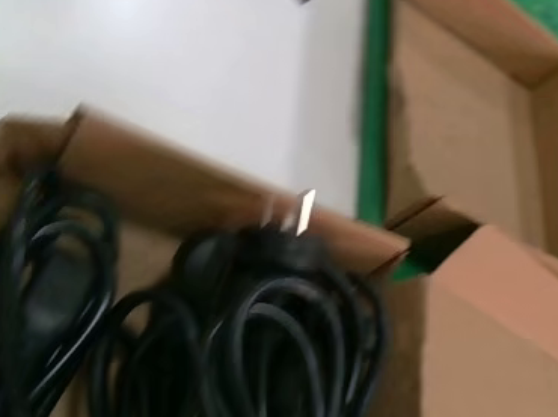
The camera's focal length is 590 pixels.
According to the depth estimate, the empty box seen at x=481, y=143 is 18.9 in from the camera.
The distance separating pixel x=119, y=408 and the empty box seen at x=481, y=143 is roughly 14.0 in.
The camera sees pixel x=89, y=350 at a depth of 9.7 in.
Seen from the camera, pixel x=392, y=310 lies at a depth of 12.6 in.
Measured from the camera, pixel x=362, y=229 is 11.9 in away.
